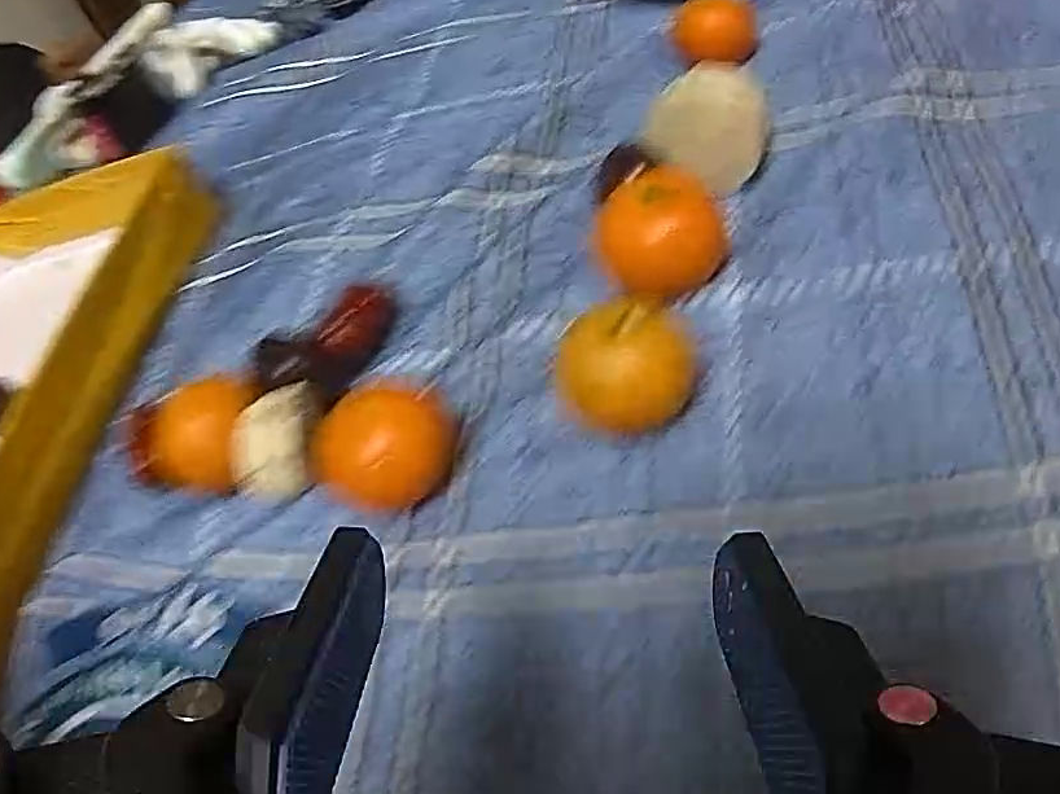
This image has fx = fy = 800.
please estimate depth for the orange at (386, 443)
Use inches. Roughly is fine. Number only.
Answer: 8
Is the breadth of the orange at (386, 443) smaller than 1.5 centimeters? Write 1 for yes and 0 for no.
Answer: 0
